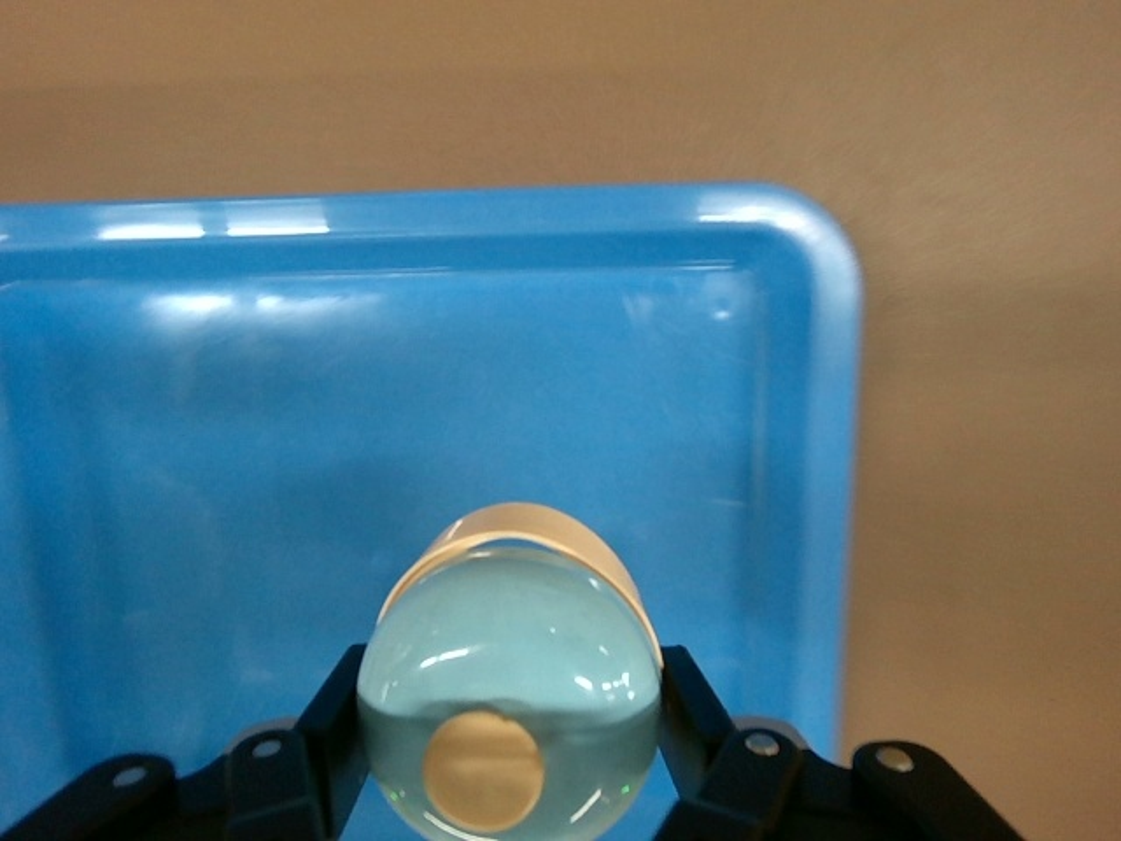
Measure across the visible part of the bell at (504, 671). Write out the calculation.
True size ≈ 5.6 cm
Endpoints: (359, 671), (661, 671)
Apparent size = 661 - 359 = 302 px
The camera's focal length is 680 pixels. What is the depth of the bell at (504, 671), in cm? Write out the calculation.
Depth = focal length × true size / apparent size = 680 × 5.6 / 302 = 12.6 cm
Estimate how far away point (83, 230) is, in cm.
21.2
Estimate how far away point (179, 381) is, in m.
0.252
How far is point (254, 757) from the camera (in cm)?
10.8
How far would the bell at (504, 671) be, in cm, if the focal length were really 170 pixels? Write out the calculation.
Depth = focal length × true size / apparent size = 170 × 5.6 / 302 = 3.2 cm
